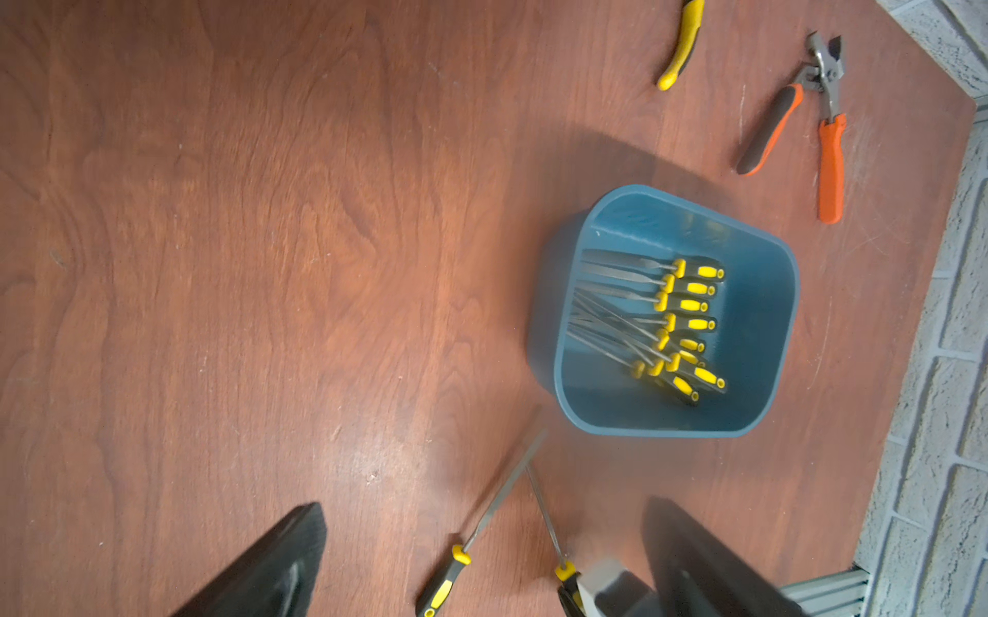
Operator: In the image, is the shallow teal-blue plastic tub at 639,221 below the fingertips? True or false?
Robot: False.
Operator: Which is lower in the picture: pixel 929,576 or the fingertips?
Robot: Pixel 929,576.
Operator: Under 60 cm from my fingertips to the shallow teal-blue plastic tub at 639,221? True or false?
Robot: True.
